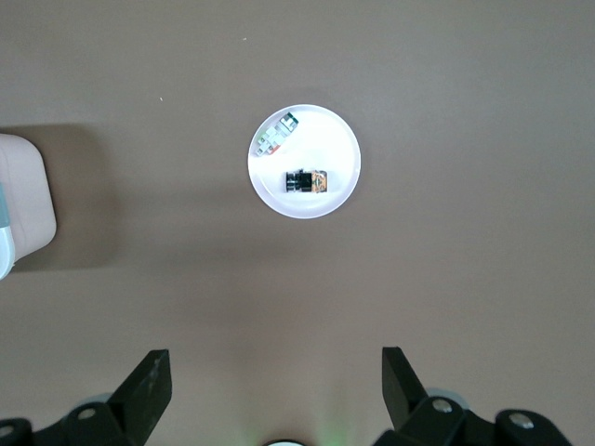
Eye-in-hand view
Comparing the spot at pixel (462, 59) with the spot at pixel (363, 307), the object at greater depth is the spot at pixel (363, 307).
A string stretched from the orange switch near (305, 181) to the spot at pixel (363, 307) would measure 10.0 inches.
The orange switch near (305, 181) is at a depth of 23.4 inches.
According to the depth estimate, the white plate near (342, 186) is 23.7 inches from the camera.
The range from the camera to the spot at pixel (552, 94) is 22.3 inches.
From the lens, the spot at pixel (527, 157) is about 23.2 inches away.
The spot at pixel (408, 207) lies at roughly 24.2 inches from the camera.
